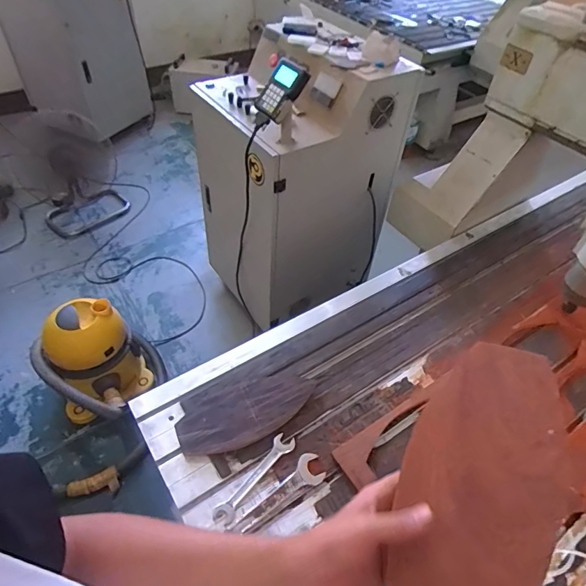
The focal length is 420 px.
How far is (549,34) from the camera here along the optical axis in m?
1.034

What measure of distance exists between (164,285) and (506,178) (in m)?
1.611

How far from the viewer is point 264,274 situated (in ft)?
5.669

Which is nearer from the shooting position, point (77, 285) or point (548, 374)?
point (548, 374)

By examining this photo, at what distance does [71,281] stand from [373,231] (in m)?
1.508

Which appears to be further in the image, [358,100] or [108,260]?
[108,260]

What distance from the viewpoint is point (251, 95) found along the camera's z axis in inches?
58.59

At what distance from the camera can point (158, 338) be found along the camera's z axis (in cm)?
190.9

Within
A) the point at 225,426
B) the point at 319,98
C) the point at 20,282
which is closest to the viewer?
the point at 225,426

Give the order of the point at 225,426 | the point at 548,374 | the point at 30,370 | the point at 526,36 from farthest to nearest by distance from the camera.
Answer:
the point at 30,370 → the point at 526,36 → the point at 225,426 → the point at 548,374

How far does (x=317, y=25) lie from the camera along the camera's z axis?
4.849 feet

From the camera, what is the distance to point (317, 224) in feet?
5.312

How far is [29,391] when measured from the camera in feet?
5.556

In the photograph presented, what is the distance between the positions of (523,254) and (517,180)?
0.219 m

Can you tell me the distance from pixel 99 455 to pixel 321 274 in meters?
1.111

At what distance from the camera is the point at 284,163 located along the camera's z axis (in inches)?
51.58

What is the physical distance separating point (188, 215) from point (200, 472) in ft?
6.643

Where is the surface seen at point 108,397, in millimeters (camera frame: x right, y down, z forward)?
(-642, 363, 1466)

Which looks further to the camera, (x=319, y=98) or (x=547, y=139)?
(x=319, y=98)

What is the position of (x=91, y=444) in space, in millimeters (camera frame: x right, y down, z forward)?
(-744, 561, 1559)

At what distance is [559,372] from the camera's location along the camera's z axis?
979 millimetres

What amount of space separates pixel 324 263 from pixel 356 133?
0.605m

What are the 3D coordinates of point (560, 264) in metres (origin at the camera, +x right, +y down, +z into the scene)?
(0.779, -0.084, 1.227)
